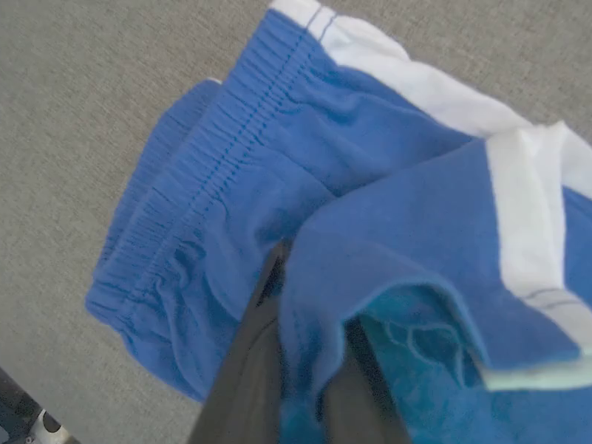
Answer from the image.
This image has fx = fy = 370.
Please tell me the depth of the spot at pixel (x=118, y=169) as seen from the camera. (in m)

about 0.15 m

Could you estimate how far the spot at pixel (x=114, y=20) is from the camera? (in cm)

about 15 cm

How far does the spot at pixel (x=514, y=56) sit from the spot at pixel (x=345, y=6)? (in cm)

about 6 cm

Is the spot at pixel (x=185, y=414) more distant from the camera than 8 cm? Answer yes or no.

yes

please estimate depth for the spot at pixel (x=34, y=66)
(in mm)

about 155 mm

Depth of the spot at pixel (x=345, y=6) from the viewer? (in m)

about 0.14 m

